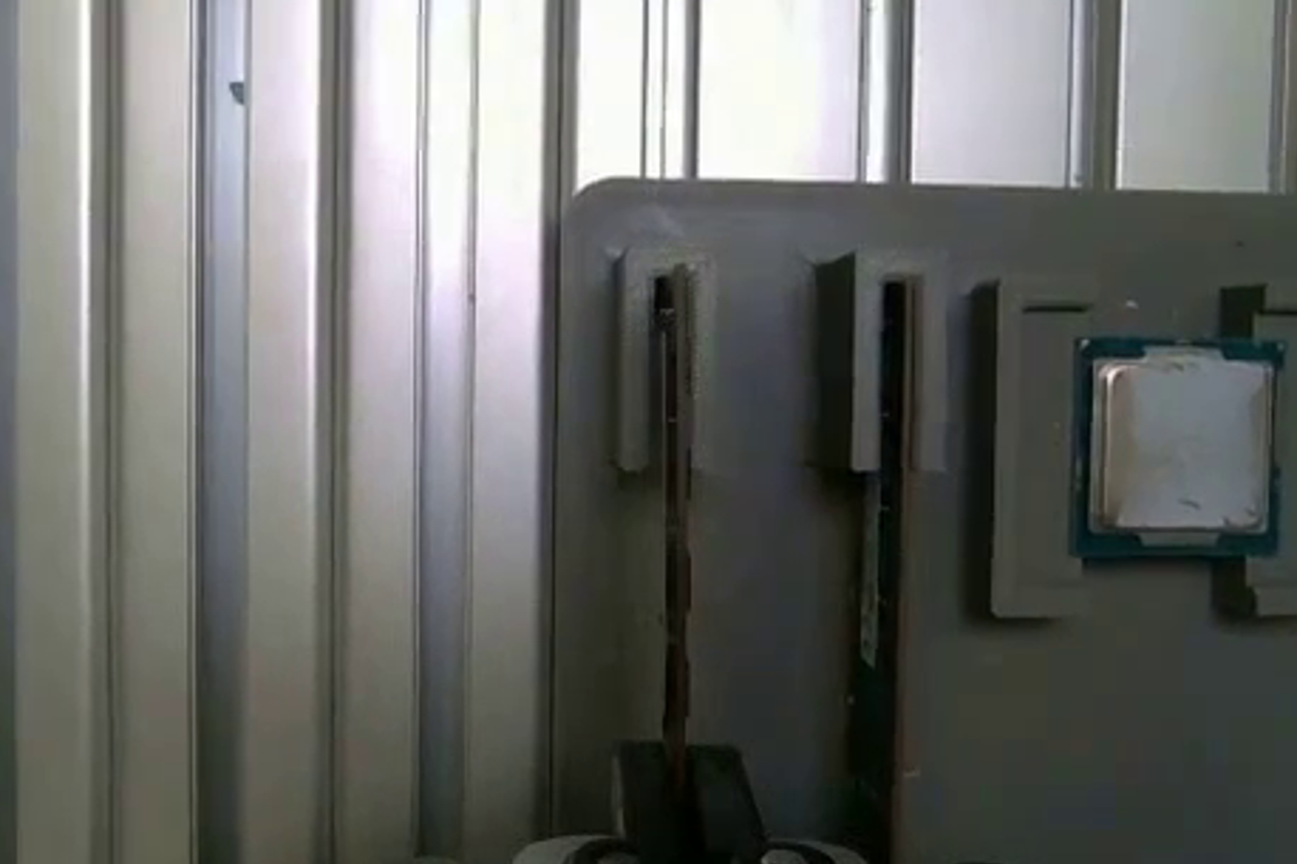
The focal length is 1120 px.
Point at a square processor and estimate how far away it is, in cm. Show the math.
Pixel: (1176, 477)
Endpoints: (1175, 552), (1179, 340)
Size in pixels = √((1179 - 1175)² + (552 - 340)²) = 212 px
Physical size ≈ 3.6 cm
Depth = focal length · physical size / size in pixels = 1120 · 3.6 / 212 = 19.0 cm
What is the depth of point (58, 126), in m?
0.192
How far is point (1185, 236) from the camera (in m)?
0.199
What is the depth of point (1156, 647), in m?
0.201
